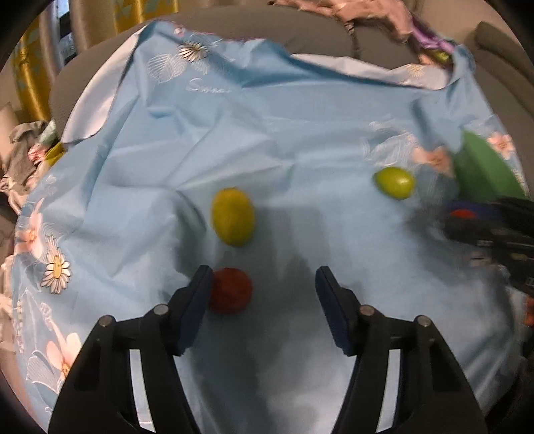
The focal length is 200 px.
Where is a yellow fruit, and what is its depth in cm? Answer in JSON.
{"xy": [233, 216], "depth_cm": 14.2}
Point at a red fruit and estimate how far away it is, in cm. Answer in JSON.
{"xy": [230, 289], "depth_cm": 11.9}
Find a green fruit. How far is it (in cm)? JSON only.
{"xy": [394, 183], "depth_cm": 17.9}
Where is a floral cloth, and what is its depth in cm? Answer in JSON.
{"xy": [300, 134], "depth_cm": 23.3}
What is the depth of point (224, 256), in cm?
15.5
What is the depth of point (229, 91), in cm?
33.4
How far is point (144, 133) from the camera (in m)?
0.24
